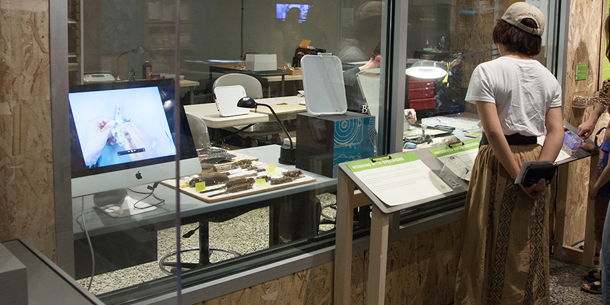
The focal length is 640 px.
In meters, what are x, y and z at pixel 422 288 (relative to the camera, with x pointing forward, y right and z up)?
(3.35, 0.61, -0.71)

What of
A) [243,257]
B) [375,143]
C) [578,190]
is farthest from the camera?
[578,190]

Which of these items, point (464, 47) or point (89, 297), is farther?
point (464, 47)

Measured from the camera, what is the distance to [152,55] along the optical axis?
1507 mm

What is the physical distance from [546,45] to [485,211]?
1728 millimetres

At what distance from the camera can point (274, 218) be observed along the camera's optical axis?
279 cm

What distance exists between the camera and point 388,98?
314cm

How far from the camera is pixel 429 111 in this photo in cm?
339

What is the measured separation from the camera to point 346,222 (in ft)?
9.06

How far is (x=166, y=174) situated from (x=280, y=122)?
1523 mm

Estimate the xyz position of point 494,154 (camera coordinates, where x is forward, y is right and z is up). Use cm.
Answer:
(275, 82, -1)

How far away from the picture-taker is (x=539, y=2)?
3.82m

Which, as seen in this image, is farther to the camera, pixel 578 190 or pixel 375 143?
pixel 578 190

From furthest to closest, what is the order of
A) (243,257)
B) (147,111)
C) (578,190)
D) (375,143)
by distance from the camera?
(578,190)
(375,143)
(243,257)
(147,111)

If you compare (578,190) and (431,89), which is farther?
(578,190)

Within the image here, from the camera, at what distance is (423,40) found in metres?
3.27

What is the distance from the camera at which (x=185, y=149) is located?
7.52 ft

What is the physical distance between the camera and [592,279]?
377 cm

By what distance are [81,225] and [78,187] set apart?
0.33 feet

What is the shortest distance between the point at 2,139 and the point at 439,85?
2.33 m

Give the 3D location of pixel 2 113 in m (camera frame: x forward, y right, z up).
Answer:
(1.69, -0.78, 0.10)

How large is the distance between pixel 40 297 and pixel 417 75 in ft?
7.33

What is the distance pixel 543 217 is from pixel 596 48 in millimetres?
2146
